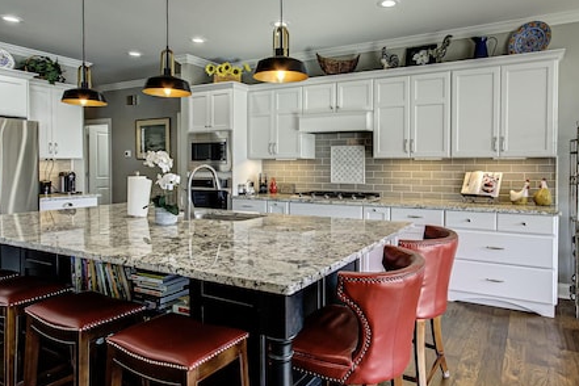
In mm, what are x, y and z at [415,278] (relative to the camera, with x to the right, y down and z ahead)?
(453, 306, 1429)

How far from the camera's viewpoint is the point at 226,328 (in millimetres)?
1621

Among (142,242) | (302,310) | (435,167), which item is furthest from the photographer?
(435,167)

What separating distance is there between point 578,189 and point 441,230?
2.36 metres

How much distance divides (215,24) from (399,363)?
12.2ft

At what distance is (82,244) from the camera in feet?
6.37

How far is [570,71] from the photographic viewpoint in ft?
11.9

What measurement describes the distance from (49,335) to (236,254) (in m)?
0.88

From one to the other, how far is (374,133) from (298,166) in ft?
4.02

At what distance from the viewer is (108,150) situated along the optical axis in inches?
269

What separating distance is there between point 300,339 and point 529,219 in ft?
8.82

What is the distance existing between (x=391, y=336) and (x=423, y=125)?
3.10 metres

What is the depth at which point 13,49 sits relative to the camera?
518cm

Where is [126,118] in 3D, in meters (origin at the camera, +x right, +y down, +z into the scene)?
(-2.51, -1.17, 6.50)

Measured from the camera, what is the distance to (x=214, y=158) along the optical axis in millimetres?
5165

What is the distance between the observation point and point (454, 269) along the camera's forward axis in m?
3.71

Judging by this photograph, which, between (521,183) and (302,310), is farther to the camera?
(521,183)

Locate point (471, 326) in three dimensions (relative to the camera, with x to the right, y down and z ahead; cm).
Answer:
(147, 107, 319)

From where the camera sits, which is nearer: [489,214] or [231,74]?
[489,214]

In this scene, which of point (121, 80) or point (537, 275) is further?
point (121, 80)

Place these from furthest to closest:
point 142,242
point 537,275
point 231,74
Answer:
point 231,74 > point 537,275 > point 142,242

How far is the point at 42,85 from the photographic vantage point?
5.36m

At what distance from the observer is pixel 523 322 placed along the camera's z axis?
323cm
